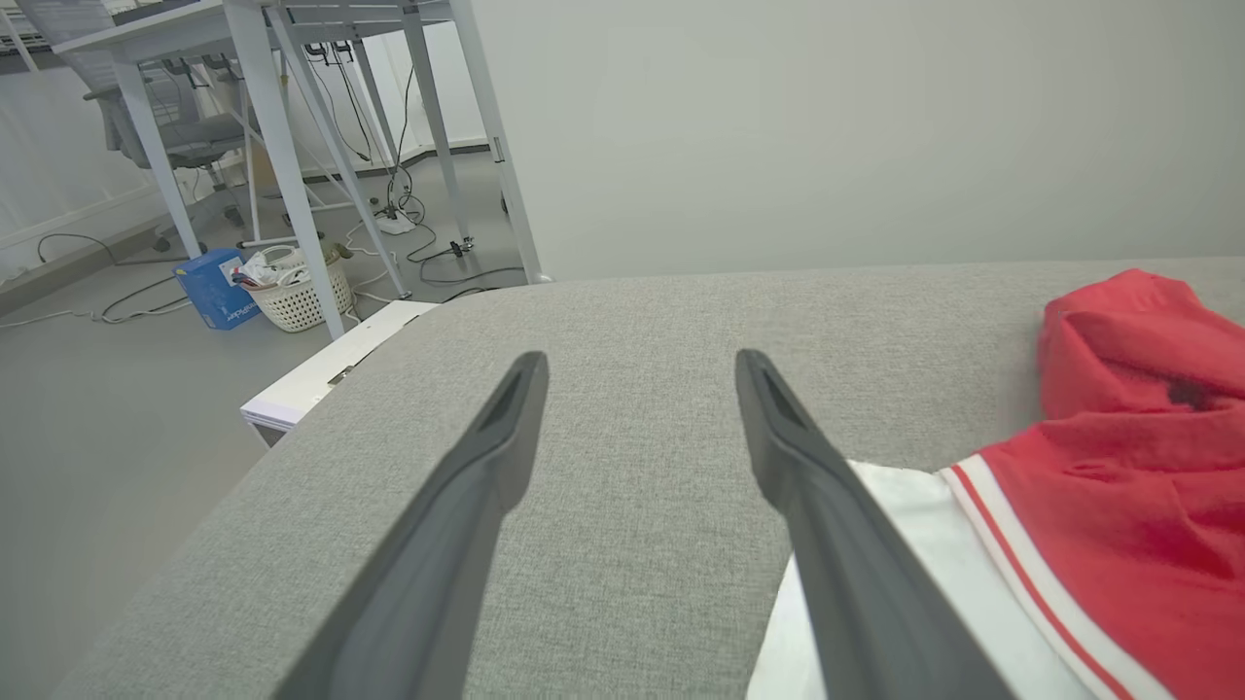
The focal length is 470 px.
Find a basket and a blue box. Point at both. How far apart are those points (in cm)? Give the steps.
Basket: pixel (287, 302), depth: about 122.2 cm
Blue box: pixel (222, 302), depth: about 132.3 cm
Difference in the image plane: about 27.0 cm
Depth difference = 132.3 - 122.2 = 10.1 cm
Straight-line distance = sqrt(difference in the image plane^2 + depth difference^2) = sqrt(27.0^2 + 10.1^2) = 28.8 cm
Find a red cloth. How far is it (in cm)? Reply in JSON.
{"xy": [1121, 474], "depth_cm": 16.5}
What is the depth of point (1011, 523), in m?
0.181
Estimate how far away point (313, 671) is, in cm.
4.9
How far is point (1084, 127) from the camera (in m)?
0.472
